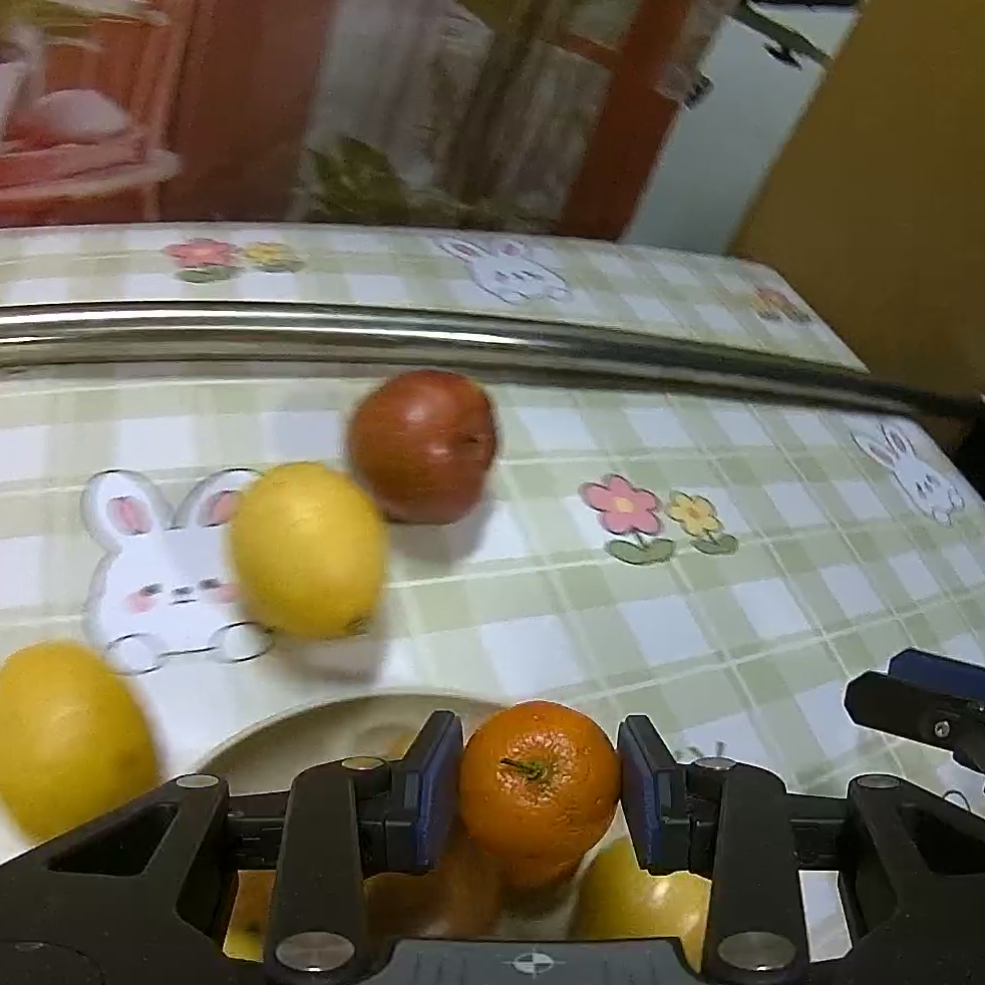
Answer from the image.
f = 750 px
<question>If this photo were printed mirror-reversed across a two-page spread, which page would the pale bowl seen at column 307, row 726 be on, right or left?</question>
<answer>right</answer>
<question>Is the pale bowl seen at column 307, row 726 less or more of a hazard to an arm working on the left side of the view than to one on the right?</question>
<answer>more</answer>
